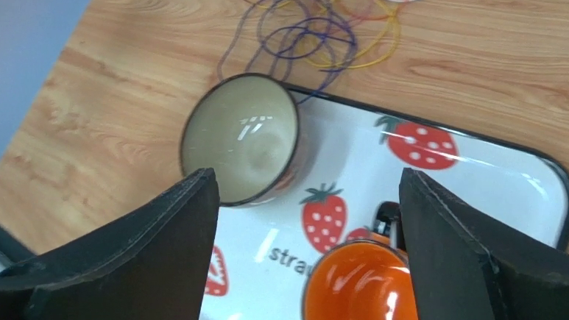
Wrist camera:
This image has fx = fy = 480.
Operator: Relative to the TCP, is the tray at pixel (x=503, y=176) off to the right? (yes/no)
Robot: Yes.
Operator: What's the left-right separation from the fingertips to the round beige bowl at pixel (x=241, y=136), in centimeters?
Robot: 7.0 cm left.
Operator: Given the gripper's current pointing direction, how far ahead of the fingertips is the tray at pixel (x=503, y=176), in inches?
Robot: 5.2 in.
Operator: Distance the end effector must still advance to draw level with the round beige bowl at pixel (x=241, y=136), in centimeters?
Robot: 22.5 cm.
